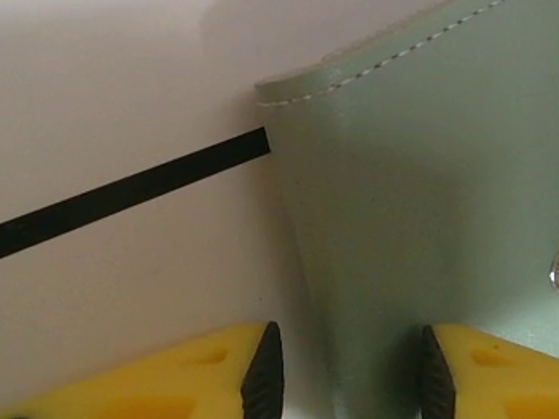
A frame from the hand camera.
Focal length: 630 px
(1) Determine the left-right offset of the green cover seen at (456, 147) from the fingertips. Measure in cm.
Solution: 1.5 centimeters right.
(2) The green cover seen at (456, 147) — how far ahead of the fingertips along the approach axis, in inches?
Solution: 0.4 inches.
